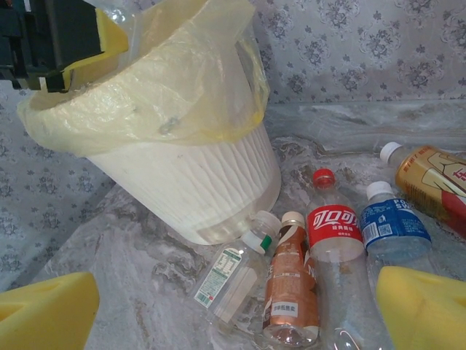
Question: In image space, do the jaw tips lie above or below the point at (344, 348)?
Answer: above

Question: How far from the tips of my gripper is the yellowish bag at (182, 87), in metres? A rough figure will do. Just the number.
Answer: 0.20

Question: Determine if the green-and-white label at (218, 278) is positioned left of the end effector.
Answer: yes

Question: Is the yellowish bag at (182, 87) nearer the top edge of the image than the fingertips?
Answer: yes

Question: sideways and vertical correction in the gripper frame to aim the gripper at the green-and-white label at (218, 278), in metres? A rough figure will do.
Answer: 0.02 left, 0.19 down

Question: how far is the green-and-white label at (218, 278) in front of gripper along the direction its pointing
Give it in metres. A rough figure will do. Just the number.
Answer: 0.19

